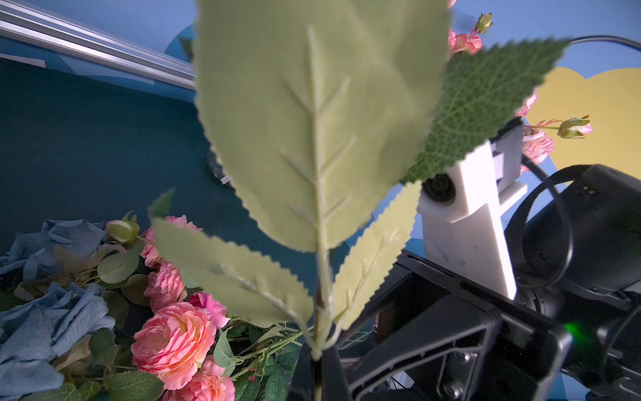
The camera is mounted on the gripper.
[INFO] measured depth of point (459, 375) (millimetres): 120
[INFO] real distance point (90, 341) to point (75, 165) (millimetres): 240
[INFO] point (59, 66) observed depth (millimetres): 327
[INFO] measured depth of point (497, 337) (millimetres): 117
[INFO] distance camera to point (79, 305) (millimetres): 161
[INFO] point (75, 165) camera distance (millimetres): 294
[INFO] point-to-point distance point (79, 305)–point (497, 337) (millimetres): 269
